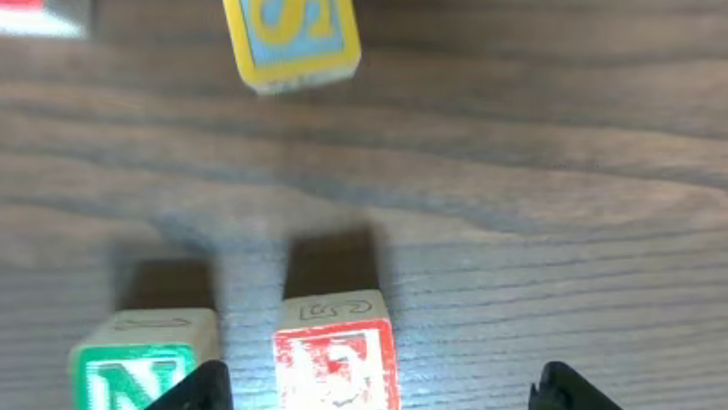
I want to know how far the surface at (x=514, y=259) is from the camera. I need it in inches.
Close to 7in.
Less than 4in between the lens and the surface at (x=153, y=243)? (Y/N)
N
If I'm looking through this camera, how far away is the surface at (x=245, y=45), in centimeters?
Close to 14cm.
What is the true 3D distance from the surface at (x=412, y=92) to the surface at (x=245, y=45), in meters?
0.05m
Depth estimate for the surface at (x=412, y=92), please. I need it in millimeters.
Maybe 173mm.
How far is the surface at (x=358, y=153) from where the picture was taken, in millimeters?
174mm or so.
